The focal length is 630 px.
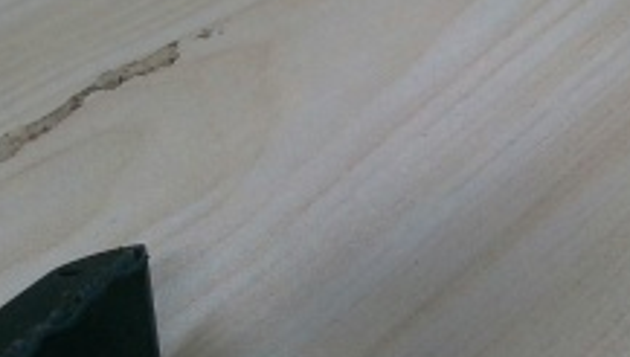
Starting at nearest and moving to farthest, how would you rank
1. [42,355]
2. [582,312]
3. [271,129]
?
1. [42,355]
2. [582,312]
3. [271,129]

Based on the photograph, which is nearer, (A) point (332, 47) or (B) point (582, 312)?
(B) point (582, 312)

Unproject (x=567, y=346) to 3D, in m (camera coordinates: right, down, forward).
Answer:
(0.042, 0.028, 0.099)

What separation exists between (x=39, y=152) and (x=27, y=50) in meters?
0.027

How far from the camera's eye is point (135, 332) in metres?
0.083

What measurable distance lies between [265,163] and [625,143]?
70mm

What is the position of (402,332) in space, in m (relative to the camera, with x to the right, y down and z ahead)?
(0.015, 0.026, 0.104)

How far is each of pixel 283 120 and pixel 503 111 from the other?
0.144 ft

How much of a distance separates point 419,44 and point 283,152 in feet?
0.123

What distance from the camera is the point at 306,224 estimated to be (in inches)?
4.57

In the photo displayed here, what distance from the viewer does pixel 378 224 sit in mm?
114

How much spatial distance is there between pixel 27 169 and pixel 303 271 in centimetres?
5.8

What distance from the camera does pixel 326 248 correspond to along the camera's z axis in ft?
0.372

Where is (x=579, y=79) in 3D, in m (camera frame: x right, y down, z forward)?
(0.054, -0.020, 0.124)

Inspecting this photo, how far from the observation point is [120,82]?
13.7 centimetres

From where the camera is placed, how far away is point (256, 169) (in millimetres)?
123

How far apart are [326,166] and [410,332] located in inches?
1.41

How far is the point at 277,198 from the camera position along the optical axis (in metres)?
0.119

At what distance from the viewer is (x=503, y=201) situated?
11.3 cm

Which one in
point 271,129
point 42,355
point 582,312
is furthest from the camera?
point 271,129

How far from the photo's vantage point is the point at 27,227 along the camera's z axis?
0.123m

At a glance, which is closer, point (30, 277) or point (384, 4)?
point (30, 277)

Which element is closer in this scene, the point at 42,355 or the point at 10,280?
the point at 42,355
